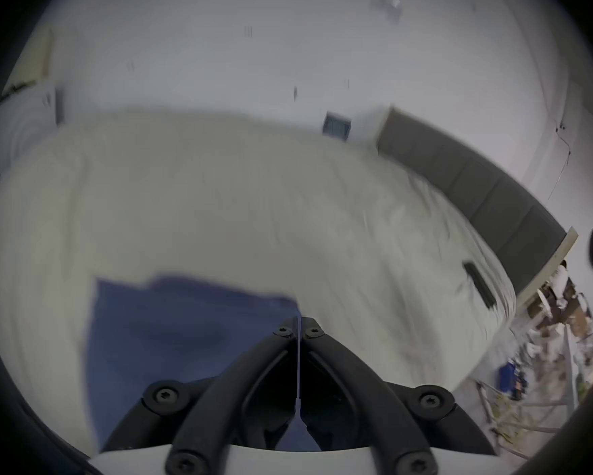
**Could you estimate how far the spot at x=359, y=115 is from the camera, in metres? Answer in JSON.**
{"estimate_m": 1.003}

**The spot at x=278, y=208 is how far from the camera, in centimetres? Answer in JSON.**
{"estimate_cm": 32.7}

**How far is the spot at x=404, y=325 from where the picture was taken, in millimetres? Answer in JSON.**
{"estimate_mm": 231}

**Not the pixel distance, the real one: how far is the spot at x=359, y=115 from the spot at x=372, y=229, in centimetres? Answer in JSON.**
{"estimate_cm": 100.7}

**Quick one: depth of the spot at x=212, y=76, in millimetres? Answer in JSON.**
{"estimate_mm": 694}

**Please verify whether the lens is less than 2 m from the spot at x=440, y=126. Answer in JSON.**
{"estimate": true}

